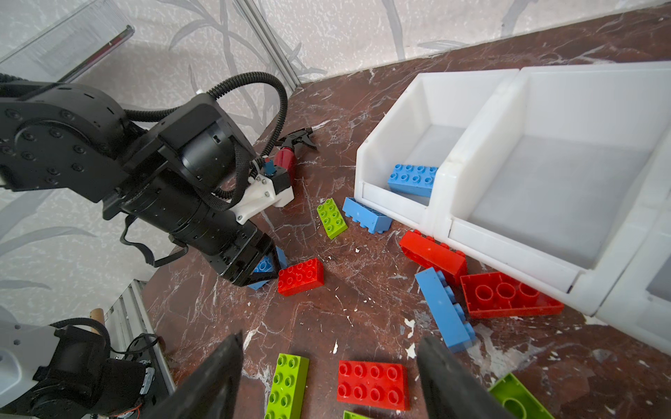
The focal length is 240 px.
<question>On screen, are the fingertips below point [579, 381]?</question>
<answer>no</answer>
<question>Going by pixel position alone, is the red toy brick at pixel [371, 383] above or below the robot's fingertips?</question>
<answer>below</answer>
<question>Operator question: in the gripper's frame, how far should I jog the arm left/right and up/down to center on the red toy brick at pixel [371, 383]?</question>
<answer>4.3 centimetres to the right, 14.2 centimetres down</answer>
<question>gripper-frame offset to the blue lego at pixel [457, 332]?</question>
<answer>11.0 centimetres to the right, 8.3 centimetres down, 6.8 centimetres forward</answer>
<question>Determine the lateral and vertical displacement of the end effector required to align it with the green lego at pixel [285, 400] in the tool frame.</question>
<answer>4.1 centimetres to the left, 18.7 centimetres down</answer>
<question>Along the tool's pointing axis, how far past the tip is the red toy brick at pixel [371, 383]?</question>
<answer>6.5 centimetres</answer>
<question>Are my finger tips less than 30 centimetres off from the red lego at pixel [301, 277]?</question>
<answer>yes</answer>
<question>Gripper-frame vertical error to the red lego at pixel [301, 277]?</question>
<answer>13.1 centimetres down</answer>
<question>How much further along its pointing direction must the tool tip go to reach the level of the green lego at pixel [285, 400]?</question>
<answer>7.5 centimetres</answer>
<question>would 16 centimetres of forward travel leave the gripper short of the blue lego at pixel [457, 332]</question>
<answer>no</answer>
